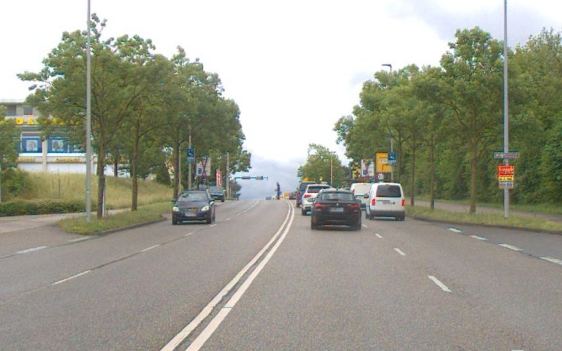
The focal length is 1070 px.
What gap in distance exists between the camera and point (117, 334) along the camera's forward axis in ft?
37.7

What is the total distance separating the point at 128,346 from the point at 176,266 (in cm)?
1080

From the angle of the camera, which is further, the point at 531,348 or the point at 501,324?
the point at 501,324

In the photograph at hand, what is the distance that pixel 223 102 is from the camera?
73504 mm

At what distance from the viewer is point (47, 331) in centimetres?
1195

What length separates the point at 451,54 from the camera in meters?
46.9

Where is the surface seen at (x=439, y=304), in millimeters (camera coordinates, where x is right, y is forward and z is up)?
(2122, 14204, -1646)

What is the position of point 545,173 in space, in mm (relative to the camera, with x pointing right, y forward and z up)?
(14654, 58693, 92)

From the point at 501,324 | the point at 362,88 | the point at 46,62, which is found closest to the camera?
the point at 501,324

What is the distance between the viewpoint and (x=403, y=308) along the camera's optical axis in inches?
537

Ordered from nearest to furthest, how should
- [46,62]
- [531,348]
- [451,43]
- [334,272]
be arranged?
[531,348] → [334,272] → [46,62] → [451,43]

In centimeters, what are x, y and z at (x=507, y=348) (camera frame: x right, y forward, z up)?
(218, 1017, -158)

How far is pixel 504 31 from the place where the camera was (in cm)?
4292

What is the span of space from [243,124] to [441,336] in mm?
66199

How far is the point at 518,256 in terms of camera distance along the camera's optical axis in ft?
80.0

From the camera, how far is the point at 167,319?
1258 centimetres

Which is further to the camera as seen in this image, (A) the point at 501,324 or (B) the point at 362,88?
(B) the point at 362,88

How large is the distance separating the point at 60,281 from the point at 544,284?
8282 mm

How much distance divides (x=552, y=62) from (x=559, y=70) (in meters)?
0.61

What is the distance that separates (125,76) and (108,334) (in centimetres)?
3640

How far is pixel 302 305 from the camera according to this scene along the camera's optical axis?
13745 mm

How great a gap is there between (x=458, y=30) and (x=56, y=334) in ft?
126
